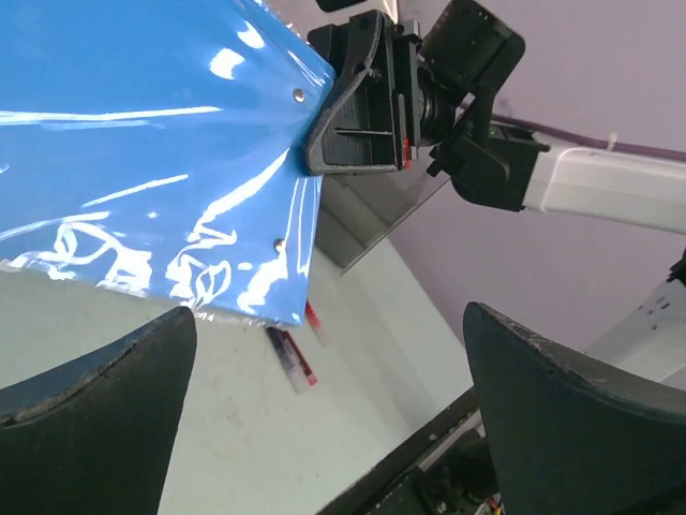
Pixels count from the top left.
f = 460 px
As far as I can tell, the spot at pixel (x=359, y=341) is 62.9cm from the camera.
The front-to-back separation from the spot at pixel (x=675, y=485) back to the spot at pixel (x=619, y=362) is 37.9cm.
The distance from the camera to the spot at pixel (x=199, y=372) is 41.6cm.
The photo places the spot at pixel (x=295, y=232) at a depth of 24.2cm.
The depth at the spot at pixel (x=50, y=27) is 15.1cm.
